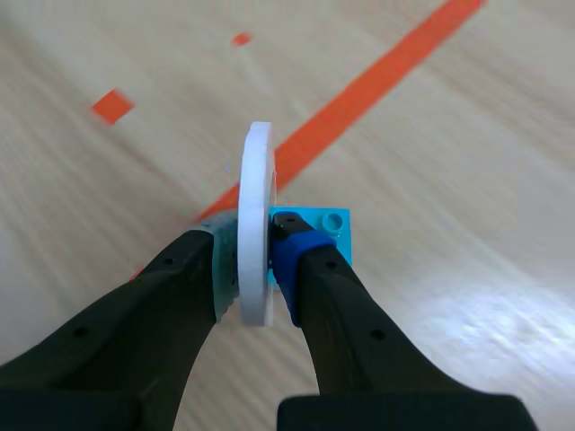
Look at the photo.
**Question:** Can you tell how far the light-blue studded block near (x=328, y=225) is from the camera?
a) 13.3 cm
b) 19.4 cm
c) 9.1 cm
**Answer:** a

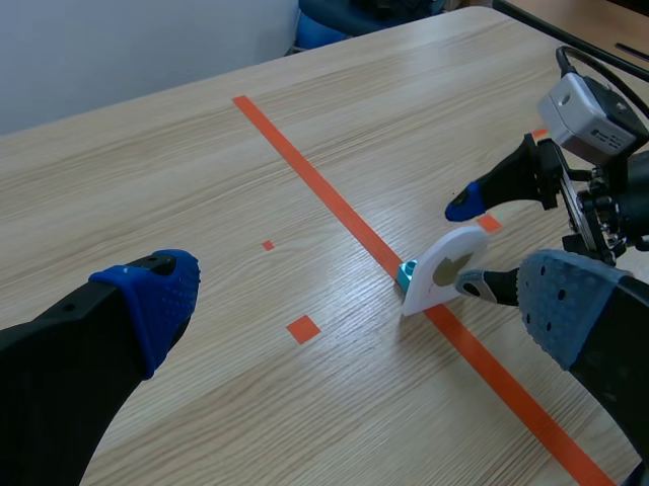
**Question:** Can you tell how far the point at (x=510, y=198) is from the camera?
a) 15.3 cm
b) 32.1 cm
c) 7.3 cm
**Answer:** b

